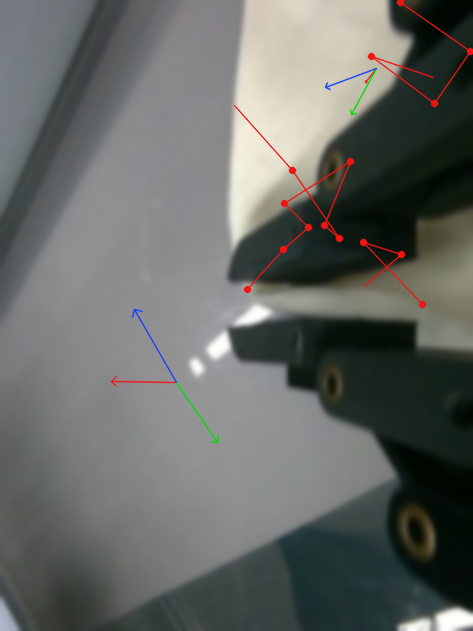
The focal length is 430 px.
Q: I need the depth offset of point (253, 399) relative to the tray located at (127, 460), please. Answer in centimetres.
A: -3.6
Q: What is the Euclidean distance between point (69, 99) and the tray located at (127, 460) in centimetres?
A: 14.1
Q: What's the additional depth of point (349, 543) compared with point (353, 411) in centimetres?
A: 6.5
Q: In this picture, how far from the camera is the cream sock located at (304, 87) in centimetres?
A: 9.3
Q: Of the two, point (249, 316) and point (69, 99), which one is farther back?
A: point (69, 99)
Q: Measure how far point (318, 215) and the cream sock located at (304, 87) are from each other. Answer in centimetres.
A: 3.7
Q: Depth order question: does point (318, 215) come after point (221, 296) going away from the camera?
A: nope
